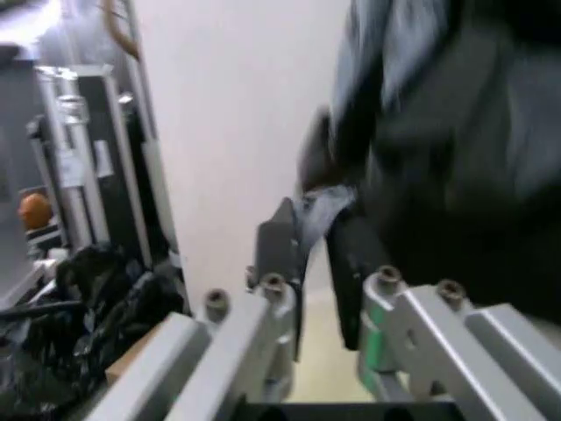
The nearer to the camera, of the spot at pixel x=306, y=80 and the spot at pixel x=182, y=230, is the spot at pixel x=306, y=80.
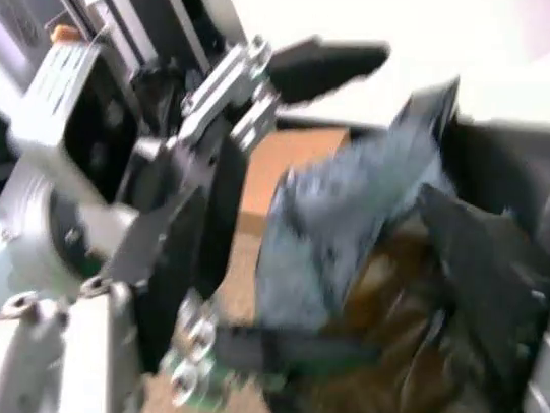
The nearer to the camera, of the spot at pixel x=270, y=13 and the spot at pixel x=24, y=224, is the spot at pixel x=24, y=224.
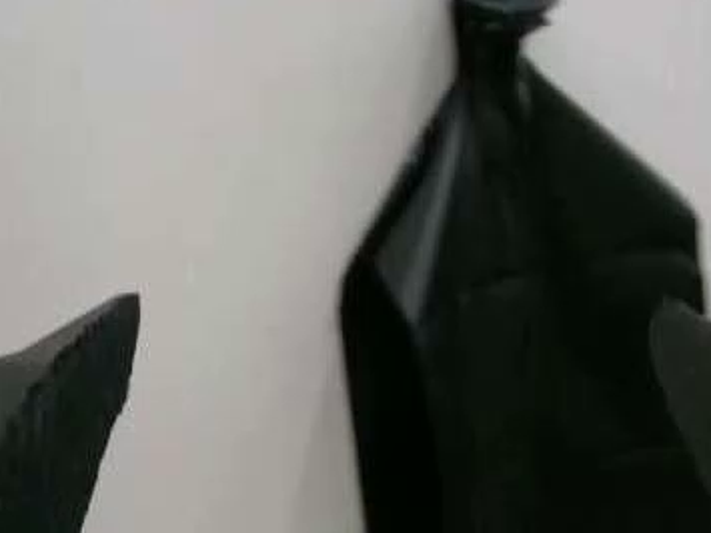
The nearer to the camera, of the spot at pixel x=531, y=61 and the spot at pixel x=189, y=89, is the spot at pixel x=189, y=89.
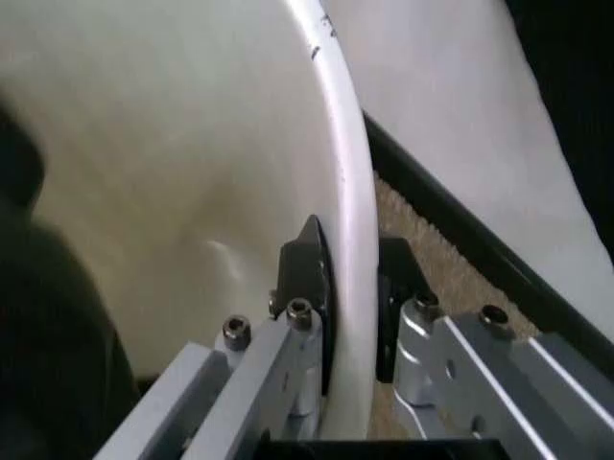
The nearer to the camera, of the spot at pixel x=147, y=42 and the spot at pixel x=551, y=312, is the spot at pixel x=147, y=42.
